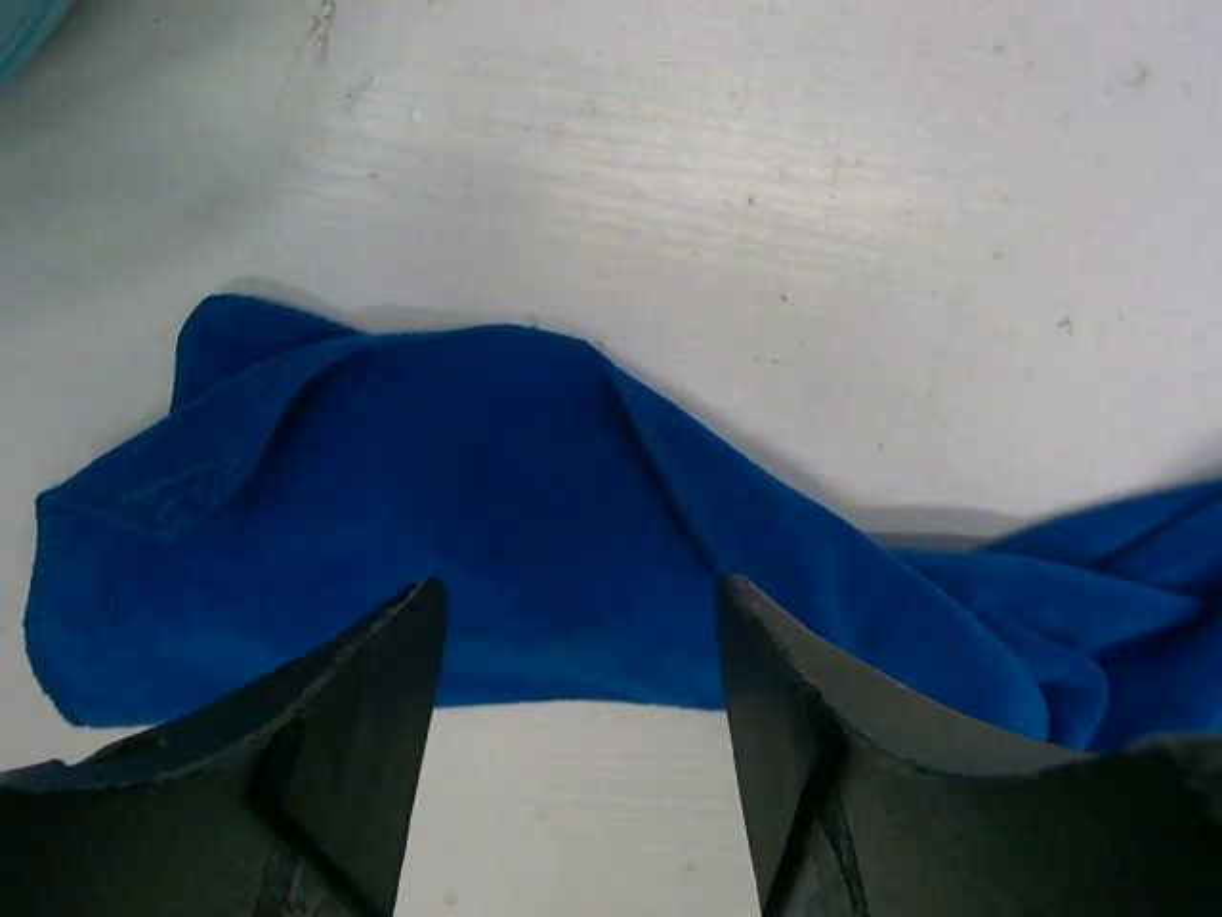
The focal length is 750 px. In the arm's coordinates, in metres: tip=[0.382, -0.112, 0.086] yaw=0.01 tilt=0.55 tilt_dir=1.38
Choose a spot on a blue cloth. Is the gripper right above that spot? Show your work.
Blue cloth: at (329, 467)
Where the gripper would land: (565, 495)
Error right in the picture ≈ -0.059 m
Error up in the picture ≈ 0.012 m
Picture right, in the arm's axes = (cos(yaw), sin(yaw)) = (cos(0.01), sin(0.01)) = (1.000, 0.010)
Picture up, in the arm's axes = (-sin(yaw), cos(yaw)) = (-0.010, 1.000)
Move = error right · picture right + error up · picture up = -0.059 · (1.000, 0.010) + 0.012 · (-0.010, 1.000) = (-0.059, 0.011) m
Target = tip + move = (0.382, -0.112) + (-0.059, 0.011) = (0.323, -0.101) m
Distance to move = √((-0.059)² + 0.011²) = 0.060 m
Lined up (within 0.02 m)? 0.060 ≥ 0.02, so no
